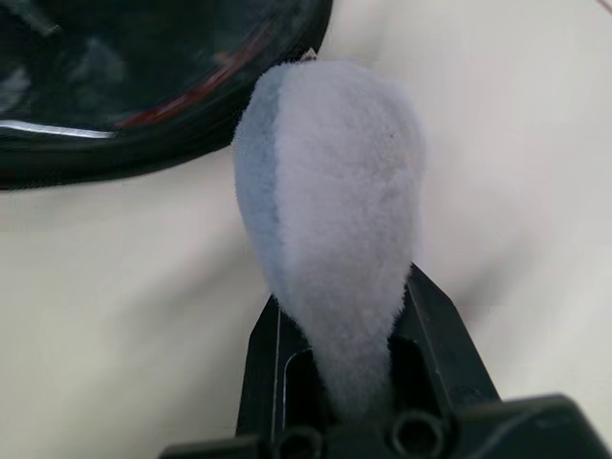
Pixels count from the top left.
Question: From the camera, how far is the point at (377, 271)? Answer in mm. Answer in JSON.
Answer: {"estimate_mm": 61}

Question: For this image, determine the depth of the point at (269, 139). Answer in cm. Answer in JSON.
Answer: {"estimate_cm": 6.2}

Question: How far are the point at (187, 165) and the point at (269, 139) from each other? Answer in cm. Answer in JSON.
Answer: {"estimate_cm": 5.9}

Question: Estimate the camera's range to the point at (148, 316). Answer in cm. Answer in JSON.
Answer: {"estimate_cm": 10.4}

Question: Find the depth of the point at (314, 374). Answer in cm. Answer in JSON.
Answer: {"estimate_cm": 6.2}

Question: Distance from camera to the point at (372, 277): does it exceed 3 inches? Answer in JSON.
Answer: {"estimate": false}

